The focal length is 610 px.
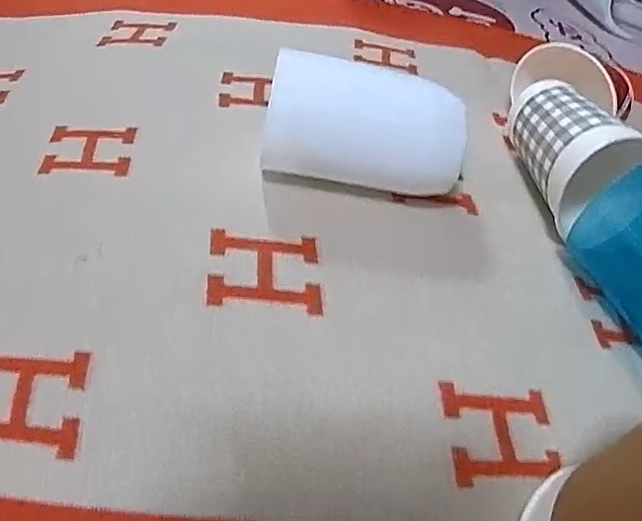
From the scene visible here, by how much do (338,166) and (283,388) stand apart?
0.111 metres

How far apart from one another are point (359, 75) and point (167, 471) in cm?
18.9

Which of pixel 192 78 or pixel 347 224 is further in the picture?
pixel 192 78

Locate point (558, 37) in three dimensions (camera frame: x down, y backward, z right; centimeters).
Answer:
(-23.7, -56.2, 24.2)

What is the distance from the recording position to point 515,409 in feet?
0.729

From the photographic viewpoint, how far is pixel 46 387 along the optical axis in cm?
19.4

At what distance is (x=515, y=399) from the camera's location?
226 millimetres

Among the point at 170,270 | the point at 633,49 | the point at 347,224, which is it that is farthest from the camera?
the point at 633,49

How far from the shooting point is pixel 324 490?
0.185 metres

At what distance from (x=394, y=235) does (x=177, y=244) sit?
0.098 m

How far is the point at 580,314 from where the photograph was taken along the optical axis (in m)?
0.268

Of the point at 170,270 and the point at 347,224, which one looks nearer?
the point at 170,270

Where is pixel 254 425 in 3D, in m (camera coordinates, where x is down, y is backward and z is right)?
(0.055, -0.198, -0.022)

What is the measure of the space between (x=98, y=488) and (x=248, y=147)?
0.194 metres

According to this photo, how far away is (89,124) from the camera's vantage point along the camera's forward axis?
1.016 ft

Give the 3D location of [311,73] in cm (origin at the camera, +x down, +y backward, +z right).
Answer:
(-8.4, -26.4, -0.3)

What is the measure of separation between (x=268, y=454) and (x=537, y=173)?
209mm

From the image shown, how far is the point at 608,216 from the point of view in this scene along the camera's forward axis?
25.0 cm

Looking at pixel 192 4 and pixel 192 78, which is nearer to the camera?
pixel 192 78

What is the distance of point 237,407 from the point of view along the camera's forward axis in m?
0.202

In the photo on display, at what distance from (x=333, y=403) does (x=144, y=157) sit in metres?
0.162

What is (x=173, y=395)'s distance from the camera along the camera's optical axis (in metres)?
0.201

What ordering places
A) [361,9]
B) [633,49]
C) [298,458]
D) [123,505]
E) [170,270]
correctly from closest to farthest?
[123,505]
[298,458]
[170,270]
[361,9]
[633,49]
